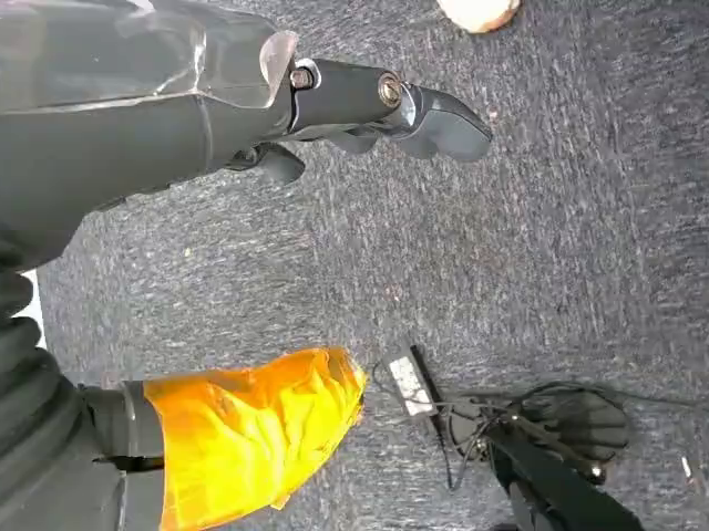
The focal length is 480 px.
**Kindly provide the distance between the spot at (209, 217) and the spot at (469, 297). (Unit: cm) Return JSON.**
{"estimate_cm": 52.6}

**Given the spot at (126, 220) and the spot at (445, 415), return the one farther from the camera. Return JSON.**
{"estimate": "spot at (126, 220)"}

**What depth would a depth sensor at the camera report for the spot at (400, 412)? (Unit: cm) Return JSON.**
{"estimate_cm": 75.5}

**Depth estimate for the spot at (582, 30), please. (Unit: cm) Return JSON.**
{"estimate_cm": 62.6}

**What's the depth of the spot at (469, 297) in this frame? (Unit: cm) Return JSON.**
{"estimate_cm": 70.2}

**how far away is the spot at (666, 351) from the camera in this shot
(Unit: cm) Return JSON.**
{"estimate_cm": 58.6}

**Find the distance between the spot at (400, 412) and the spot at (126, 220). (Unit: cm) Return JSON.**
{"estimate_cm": 72.1}

